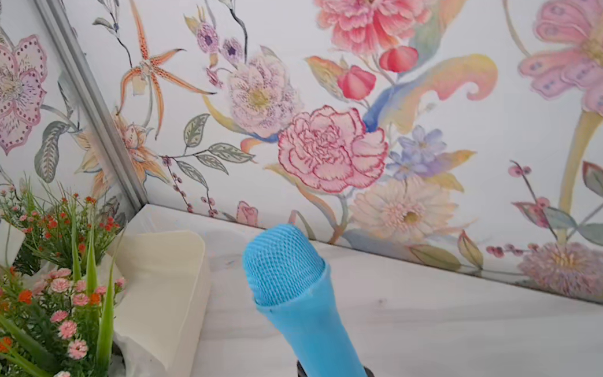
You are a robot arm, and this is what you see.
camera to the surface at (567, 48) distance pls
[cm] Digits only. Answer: 40.2
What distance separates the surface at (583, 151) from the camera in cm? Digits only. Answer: 44.4
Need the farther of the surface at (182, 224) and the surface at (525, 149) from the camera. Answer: surface at (182, 224)
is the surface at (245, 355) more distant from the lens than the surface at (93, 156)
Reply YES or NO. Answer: NO
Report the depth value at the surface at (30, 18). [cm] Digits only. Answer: 56.4
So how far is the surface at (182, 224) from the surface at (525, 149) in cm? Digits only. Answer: 53.7
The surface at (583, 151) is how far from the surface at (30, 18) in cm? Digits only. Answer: 74.0
